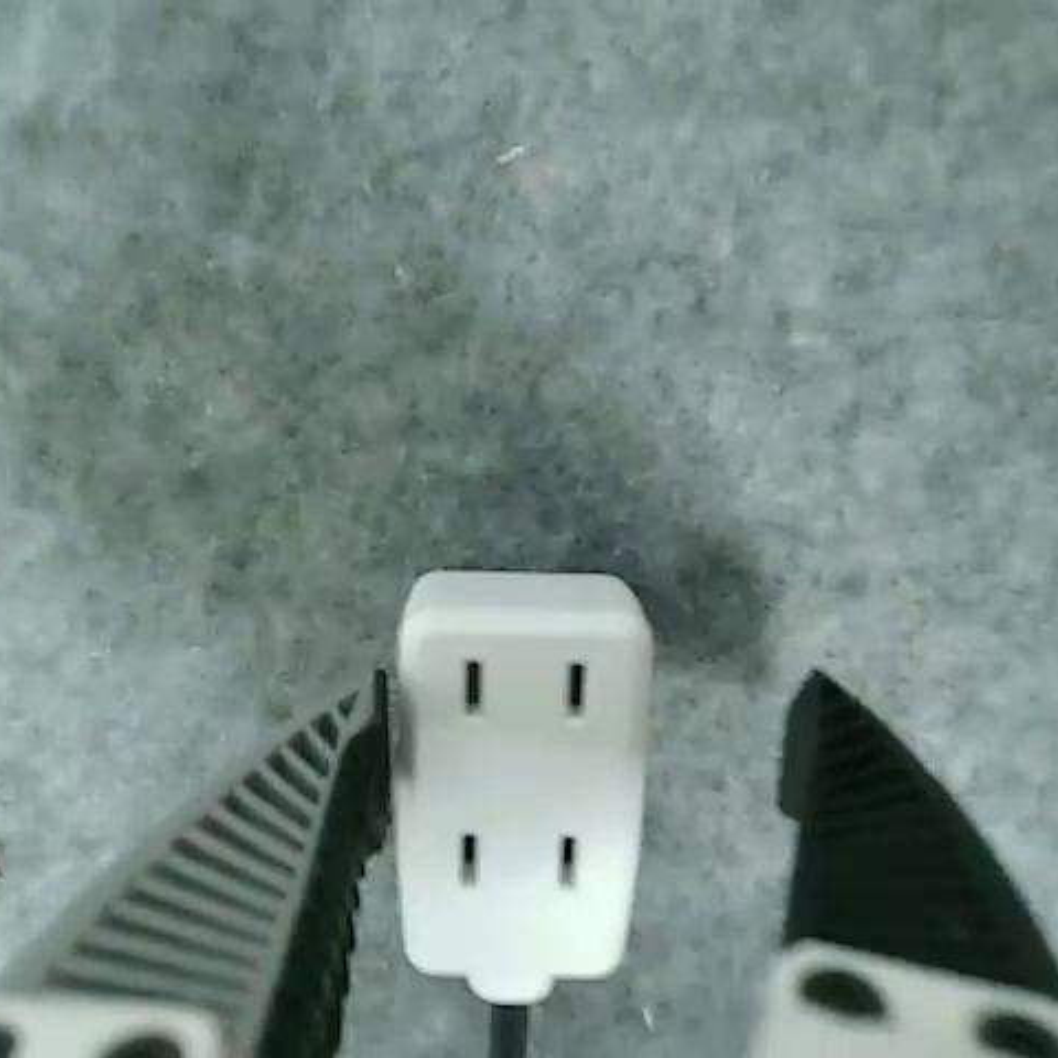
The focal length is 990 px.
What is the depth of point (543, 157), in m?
0.12
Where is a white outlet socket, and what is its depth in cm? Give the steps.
Position in the image: (525, 770)
Edge pixels: (393, 811), (641, 818)
Apparent size = sqrt((641 - 393)^2 + (818 - 811)^2) = 248 px
Physical size ≈ 3.0 cm
Depth = focal length * physical size / apparent size = 990 * 3.0 / 248 = 12.0 cm
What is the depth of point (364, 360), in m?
0.13
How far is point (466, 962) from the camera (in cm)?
12.5
